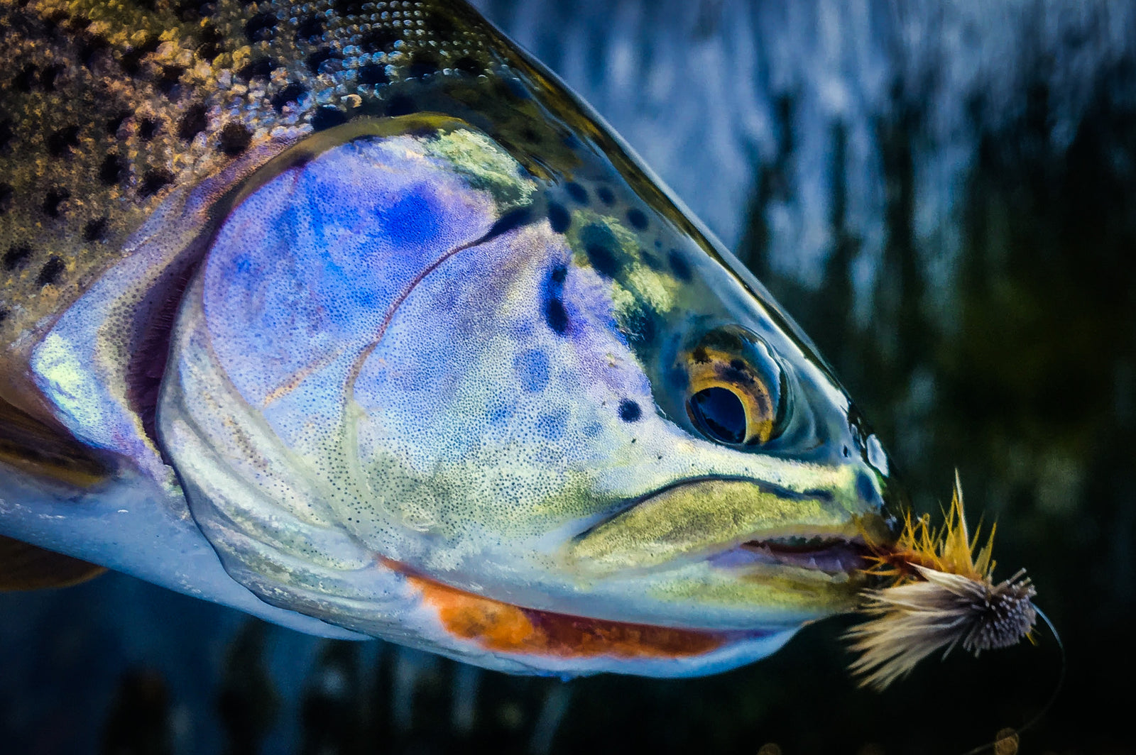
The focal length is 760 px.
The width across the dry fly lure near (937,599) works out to 0.7 inches.
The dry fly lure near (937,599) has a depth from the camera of 3.8 inches.
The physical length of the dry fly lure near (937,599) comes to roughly 1.0 inches.
